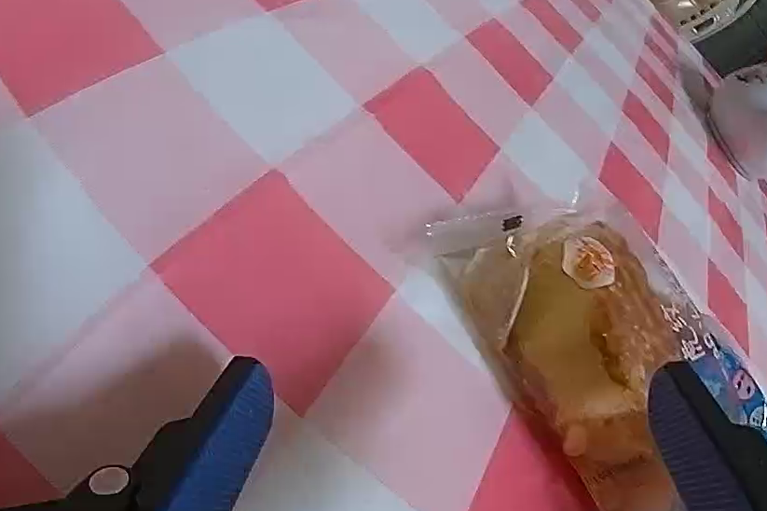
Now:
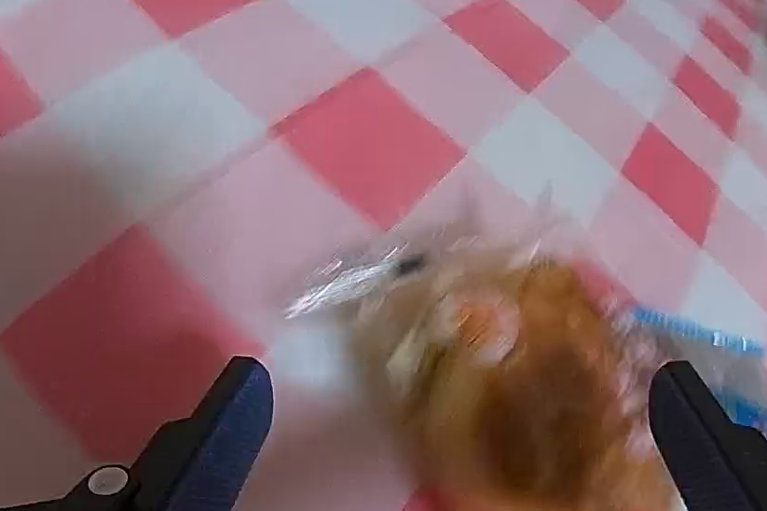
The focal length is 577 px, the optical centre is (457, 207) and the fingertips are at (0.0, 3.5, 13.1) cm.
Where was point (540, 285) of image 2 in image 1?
[607, 244]
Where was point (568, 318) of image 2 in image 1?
[628, 268]
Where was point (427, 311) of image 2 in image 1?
[531, 258]
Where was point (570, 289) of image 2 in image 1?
[623, 248]
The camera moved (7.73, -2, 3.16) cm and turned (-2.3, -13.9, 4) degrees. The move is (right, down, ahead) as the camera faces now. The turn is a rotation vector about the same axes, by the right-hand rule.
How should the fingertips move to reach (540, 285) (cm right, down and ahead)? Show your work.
Same point in image 1: (607, 244)
Lens distortion: small
Corrected for the turn = (607, 244) rotated by (2.3, 13.9, -4) degrees = (771, 206)
Shift in x = 771 - 540 = 231 px
Pixels from centre = 771 - 457 = 314 px
Depth = (focal length * move right - pixels from centre * move ahead) / shift = (577 * 7.73 - 314 * 3.16) / 231 = (4460.21 - 992.24) / 231 = 3467.97 / 231 = 15.0 cm
Right of the camera = (x - centre x) * depth / focal length = (540 - 457) * 15.0 / 577 = 2.2 cm
Down from the camera = (y - centre y) * depth / focal length = (285 - 207) * 15.0 / 577 = 2.0 cm
Offset = (right, down, depth) - fingertips = (2.2, 2.0, 15.0) - (0.0, 3.5, 13.1) = (2.2, -1.5, 1.9) cm
Between the fingers? no
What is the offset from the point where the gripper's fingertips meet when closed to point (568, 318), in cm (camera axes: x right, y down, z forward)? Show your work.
Same point in image 1: (628, 268)
Lens distortion: small
Corrected for the turn = (628, 268) rotated by (2.3, 13.9, -4) degrees = (798, 231)
Shift in x = 798 - 568 = 230 px
Pixels from centre = 798 - 457 = 341 px
Depth = (focal length * move right - pixels from centre * move ahead) / shift = (577 * 7.73 - 341 * 3.16) / 230 = (4460.21 - 1077.56) / 230 = 3382.65 / 230 = 14.7 cm
Right of the camera = (x - centre x) * depth / focal length = (568 - 457) * 14.7 / 577 = 2.8 cm
Down from the camera = (y - centre y) * depth / focal length = (318 - 207) * 14.7 / 577 = 2.8 cm
Offset = (right, down, depth) - fingertips = (2.8, 2.8, 14.7) - (0.0, 3.5, 13.1) = (2.8, -0.7, 1.6) cm
Between the fingers? no
